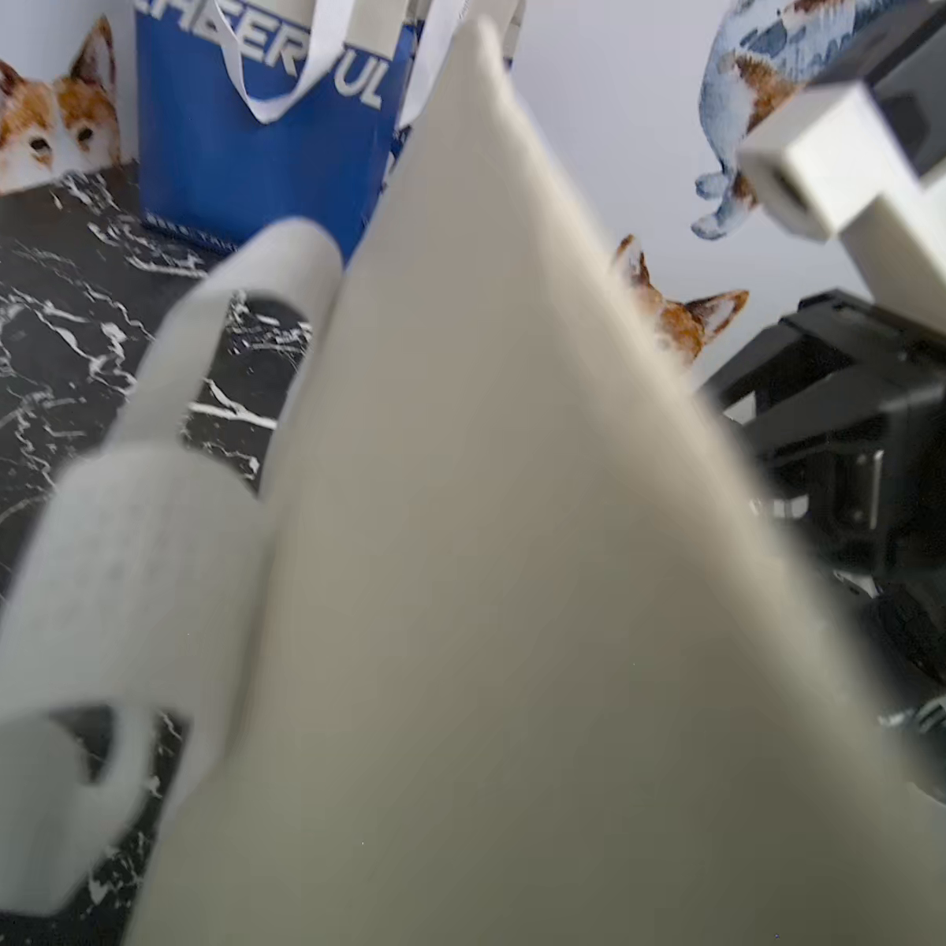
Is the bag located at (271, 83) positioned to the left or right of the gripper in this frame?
left
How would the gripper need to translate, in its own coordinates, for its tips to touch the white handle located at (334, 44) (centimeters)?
left: 7.1 cm, up: 16.6 cm, forward: 39.3 cm
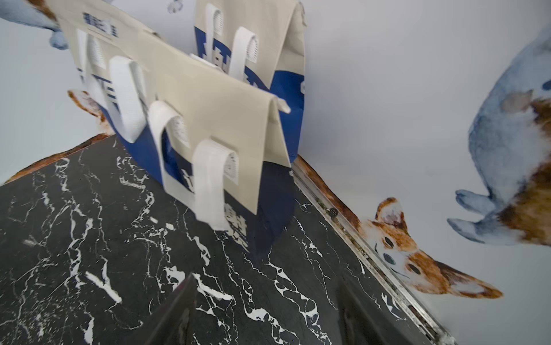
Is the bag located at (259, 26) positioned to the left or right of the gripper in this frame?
left
